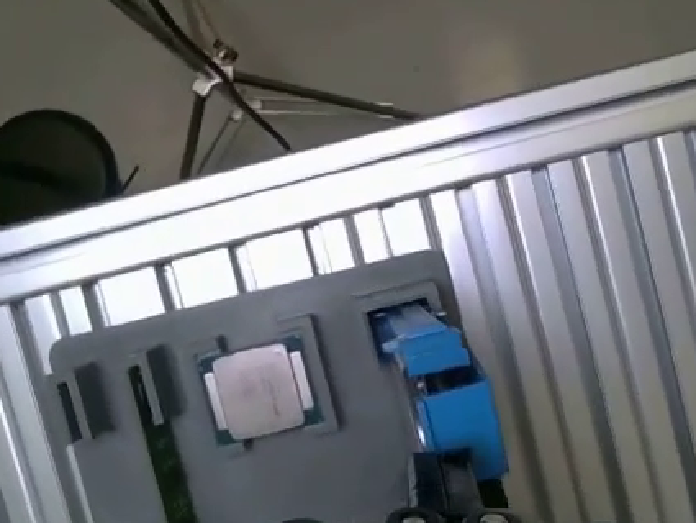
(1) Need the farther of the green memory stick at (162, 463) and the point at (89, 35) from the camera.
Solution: Comparing how far the green memory stick at (162, 463) and the point at (89, 35) are from the camera, the farther is the point at (89, 35).
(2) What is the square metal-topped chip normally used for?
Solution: It is a processor, used to carry out a computer's calculations.
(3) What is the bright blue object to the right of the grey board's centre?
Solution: A blue plastic connector-like part
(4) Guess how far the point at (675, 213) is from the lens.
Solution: Relative to the camera, the point at (675, 213) sits at a depth of 33.0 cm.
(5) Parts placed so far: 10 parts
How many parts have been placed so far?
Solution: 10 parts
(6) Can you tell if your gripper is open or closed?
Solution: No, the fingers aren't clearly visible
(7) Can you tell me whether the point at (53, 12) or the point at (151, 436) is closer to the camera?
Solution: Depth-wise, of the point at (53, 12) and the point at (151, 436), the nearer is the point at (151, 436).
